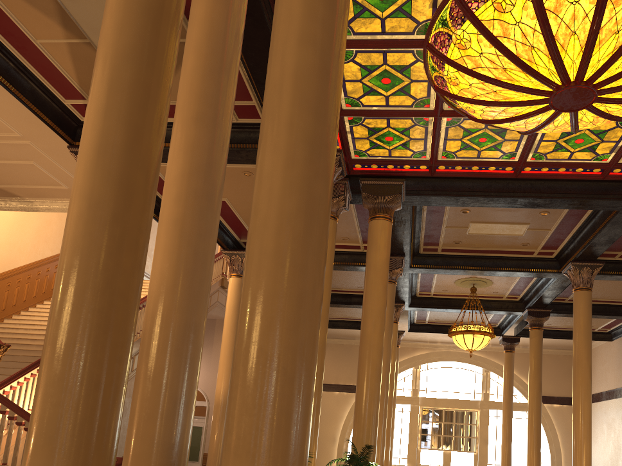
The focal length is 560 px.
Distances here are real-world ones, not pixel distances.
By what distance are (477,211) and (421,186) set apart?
5.44 feet

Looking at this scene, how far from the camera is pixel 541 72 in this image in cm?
544

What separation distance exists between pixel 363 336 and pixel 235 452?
5.83 m

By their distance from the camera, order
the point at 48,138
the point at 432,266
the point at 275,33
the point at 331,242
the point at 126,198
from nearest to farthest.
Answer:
1. the point at 126,198
2. the point at 275,33
3. the point at 331,242
4. the point at 48,138
5. the point at 432,266

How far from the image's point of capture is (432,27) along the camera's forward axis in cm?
571

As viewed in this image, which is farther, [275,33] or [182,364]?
[182,364]

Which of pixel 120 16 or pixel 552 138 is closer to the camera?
pixel 120 16

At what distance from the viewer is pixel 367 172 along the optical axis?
28.9 feet

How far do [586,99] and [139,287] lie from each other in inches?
190

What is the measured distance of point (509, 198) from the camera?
8.53 meters

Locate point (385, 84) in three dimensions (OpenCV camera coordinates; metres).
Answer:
(0.84, -1.68, 6.79)

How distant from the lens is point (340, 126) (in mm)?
7624

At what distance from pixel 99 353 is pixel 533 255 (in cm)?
1083

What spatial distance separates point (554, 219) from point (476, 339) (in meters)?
4.24

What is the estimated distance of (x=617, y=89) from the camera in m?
5.47

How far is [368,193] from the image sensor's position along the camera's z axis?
8.35 m

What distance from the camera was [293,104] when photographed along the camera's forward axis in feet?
8.28

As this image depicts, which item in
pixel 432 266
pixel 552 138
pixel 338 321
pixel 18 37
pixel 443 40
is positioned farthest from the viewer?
pixel 338 321

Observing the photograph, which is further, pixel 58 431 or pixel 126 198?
pixel 126 198

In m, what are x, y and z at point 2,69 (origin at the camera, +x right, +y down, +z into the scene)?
(-3.52, -1.81, 7.12)

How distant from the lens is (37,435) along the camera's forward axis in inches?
86.5

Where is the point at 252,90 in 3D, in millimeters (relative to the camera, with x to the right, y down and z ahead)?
(-712, -1677, 7207)

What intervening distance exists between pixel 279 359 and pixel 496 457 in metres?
22.2
